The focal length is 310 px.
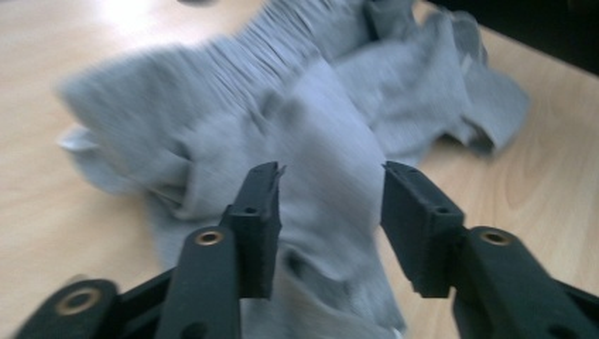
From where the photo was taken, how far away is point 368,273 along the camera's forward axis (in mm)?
159

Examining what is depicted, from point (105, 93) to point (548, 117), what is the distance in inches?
14.34

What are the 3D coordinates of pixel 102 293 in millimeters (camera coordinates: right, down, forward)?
(-36, 22, 55)

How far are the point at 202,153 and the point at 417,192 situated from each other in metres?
0.113

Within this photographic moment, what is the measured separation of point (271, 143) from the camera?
0.626 ft

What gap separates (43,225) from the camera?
6.54 inches

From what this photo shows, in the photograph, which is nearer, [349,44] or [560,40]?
[349,44]

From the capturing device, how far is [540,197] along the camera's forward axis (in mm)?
230

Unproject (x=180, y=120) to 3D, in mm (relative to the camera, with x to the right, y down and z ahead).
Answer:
(-62, -25, 159)

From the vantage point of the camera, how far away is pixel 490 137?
0.791ft

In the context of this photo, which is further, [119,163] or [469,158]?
[469,158]

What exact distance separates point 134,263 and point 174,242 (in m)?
0.022

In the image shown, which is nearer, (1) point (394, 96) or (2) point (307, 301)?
(2) point (307, 301)

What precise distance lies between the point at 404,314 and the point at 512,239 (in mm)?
114

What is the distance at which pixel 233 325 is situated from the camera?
4.6 centimetres

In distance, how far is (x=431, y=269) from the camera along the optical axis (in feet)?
0.248

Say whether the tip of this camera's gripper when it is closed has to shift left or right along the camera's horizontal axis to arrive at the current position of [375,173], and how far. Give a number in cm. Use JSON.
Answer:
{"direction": "right", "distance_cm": 3.0}

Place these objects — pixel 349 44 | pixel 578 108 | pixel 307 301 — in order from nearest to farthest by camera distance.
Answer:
pixel 307 301 → pixel 349 44 → pixel 578 108

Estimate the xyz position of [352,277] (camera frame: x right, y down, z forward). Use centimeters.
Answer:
(2.7, 5.5, 15.6)

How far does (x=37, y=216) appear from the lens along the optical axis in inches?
6.63

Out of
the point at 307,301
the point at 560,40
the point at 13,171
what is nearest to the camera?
the point at 307,301

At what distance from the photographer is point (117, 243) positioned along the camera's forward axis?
0.165m

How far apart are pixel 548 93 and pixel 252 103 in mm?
322

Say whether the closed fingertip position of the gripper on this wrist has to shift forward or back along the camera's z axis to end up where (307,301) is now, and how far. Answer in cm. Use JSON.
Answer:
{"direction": "forward", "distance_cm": 2.7}

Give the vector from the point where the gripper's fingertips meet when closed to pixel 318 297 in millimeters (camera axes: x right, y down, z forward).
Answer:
(-1, 56, 37)

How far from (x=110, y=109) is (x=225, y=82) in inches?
3.25

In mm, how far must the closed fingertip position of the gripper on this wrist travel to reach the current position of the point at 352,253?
63
